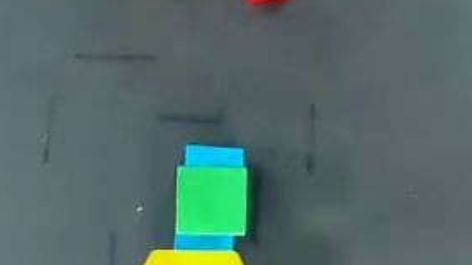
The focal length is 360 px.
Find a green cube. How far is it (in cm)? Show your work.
Pixel: (213, 199)
Endpoints: (177, 202), (248, 202)
Apparent span = 248 - 177 = 71 px
Real span: about 3.0 cm
Distance = focal length * real span / apparent span = 360 * 3.0 / 71 = 15.2 cm
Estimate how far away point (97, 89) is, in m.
0.214
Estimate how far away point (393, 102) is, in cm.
21.8
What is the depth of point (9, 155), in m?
0.209
